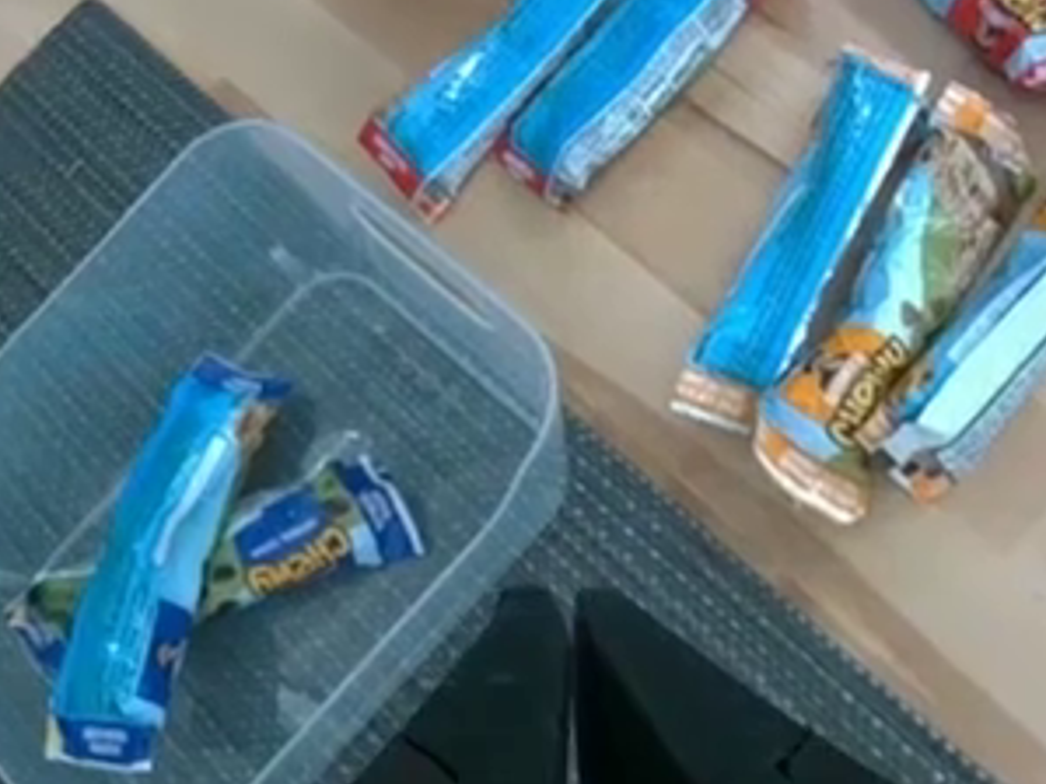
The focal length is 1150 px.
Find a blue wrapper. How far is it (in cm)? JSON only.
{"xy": [173, 502], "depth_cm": 34.3}
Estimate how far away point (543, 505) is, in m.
0.339
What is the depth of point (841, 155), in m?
0.339
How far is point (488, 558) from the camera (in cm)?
32.1
